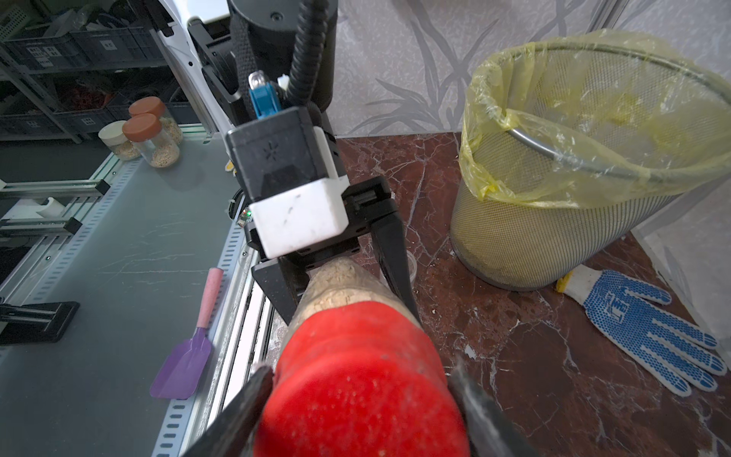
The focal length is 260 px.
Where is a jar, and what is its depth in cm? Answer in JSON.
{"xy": [143, 129], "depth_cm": 64.3}
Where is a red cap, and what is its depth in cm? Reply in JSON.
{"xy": [361, 398], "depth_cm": 6.3}
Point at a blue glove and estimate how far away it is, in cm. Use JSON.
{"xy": [656, 337], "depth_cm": 40.2}
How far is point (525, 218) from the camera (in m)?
0.334
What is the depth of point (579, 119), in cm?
41.0
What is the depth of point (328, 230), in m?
0.094
